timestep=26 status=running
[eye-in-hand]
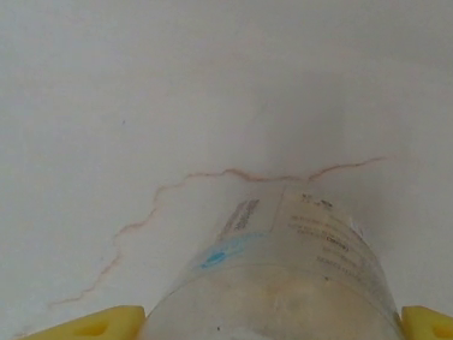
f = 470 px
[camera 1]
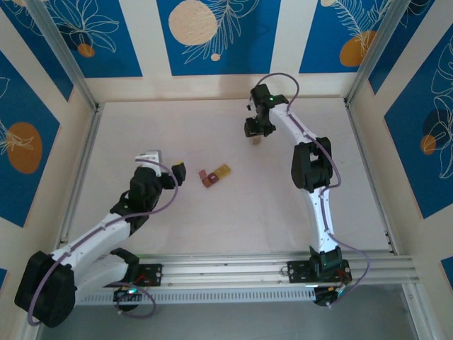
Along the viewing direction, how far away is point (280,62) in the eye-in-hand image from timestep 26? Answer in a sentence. The camera is 14.6 centimeters from point (280,62) in the eye-in-hand image from timestep 26.
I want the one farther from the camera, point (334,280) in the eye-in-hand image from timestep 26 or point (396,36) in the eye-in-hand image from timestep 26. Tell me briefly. Point (396,36) in the eye-in-hand image from timestep 26.
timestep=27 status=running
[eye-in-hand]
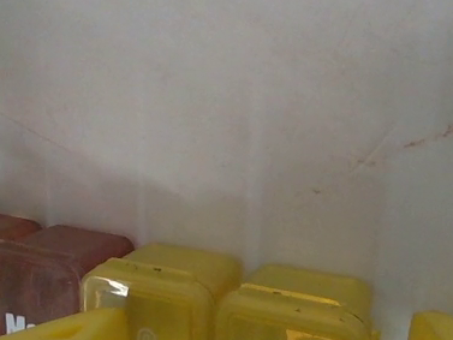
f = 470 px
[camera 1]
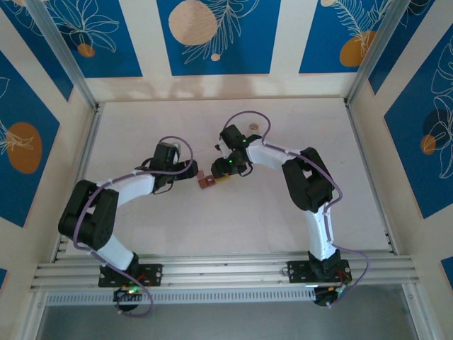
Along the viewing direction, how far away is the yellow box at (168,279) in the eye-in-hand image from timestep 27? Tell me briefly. About 9.3 centimeters from the camera.
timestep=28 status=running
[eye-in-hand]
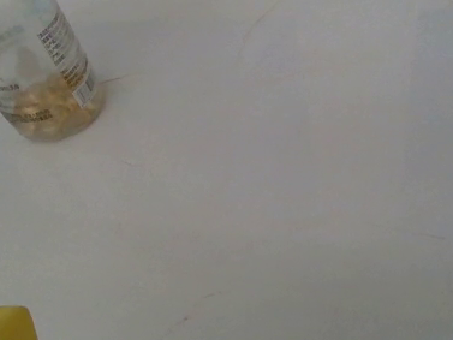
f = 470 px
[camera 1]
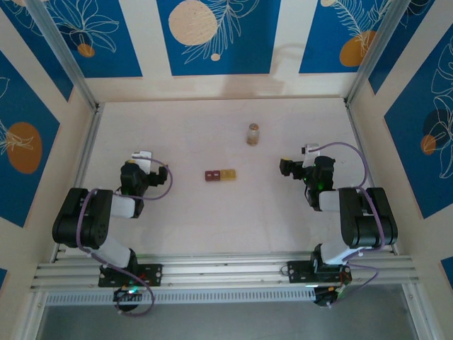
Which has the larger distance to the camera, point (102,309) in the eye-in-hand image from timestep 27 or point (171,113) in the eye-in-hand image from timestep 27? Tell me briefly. Point (171,113) in the eye-in-hand image from timestep 27, I'd say.
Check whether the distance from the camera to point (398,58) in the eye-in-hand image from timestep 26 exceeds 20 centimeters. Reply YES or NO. NO
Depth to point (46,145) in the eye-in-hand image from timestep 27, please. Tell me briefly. 12.7 centimeters.
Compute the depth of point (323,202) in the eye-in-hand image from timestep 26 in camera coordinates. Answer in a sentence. I'd say 13.8 centimeters.
